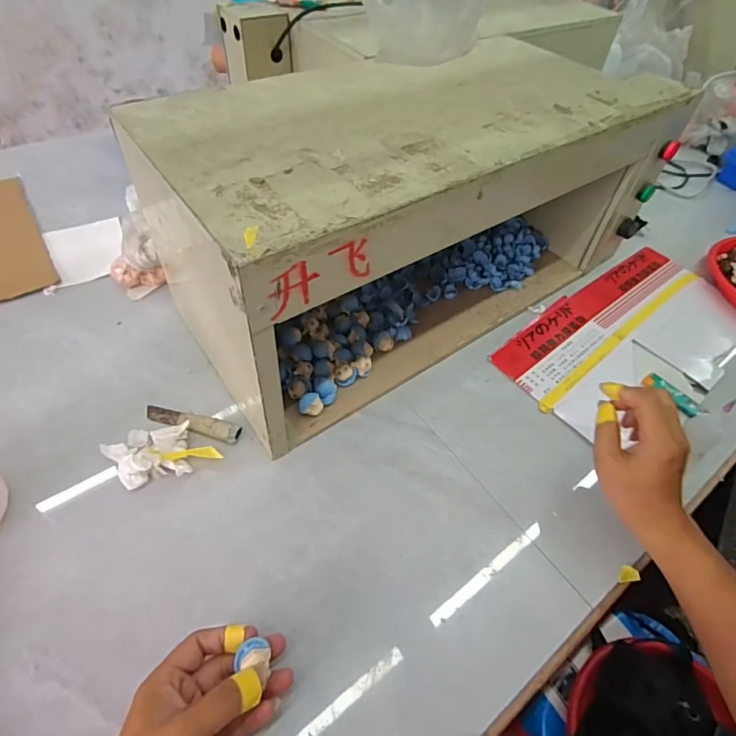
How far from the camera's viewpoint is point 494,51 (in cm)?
62.4

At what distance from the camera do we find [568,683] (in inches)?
26.41

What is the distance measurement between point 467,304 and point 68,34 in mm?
1846

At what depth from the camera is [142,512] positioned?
494 millimetres

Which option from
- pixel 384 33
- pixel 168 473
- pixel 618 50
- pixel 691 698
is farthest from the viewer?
pixel 618 50

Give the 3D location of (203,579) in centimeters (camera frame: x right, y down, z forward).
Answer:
(-15.5, 19.6, 46.6)

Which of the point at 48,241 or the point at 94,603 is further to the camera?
the point at 48,241

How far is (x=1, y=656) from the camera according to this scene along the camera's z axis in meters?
0.416

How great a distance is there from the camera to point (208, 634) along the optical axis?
15.76 inches

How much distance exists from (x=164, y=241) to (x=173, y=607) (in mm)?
414

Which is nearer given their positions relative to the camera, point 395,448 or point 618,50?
point 395,448

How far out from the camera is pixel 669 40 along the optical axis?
39.72 inches

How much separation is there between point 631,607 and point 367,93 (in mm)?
815

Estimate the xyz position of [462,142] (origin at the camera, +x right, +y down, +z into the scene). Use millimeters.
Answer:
(94, -226, 446)

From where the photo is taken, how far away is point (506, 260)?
726 mm

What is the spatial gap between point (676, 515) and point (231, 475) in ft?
1.424

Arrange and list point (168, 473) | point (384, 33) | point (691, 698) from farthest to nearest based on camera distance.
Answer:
point (691, 698), point (168, 473), point (384, 33)

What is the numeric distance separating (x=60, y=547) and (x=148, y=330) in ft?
0.920

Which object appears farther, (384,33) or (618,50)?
(618,50)

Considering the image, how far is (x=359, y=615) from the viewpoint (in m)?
0.449

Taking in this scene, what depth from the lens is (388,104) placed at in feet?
1.609

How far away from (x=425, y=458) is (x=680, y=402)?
338 millimetres

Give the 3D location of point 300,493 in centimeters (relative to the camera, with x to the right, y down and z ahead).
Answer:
(-7.1, 13.0, 51.2)
